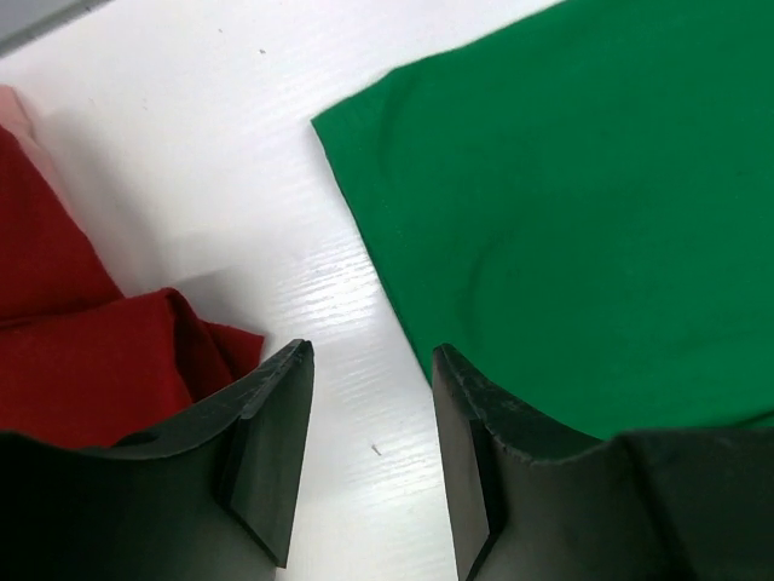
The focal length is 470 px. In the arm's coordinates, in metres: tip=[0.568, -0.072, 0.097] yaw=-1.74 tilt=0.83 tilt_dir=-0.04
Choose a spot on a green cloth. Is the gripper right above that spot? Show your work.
Green cloth: pixel (558, 180)
Spot straight below the gripper: (399, 320)
Offset right in the picture ≈ 0.071 m
Offset up in the picture ≈ 0.062 m
Picture right, in the arm's axes = (cos(yaw), sin(yaw)) = (cos(-1.74), sin(-1.74)) = (-0.168, -0.986)
Picture up, in the arm's axes = (-sin(yaw), cos(yaw)) = (0.986, -0.168)
Move = offset right * picture right + offset up * picture up = 0.071 * (-0.168, -0.986) + 0.062 * (0.986, -0.168) = (0.049, -0.080) m
Goal = tip + move = (0.568, -0.072) + (0.049, -0.080) = (0.617, -0.152) m
Distance to move = sqrt(0.049^2 + (-0.080)^2) = 0.094 m
Lined up (within 0.02 m)? 0.094 >= 0.02, so no
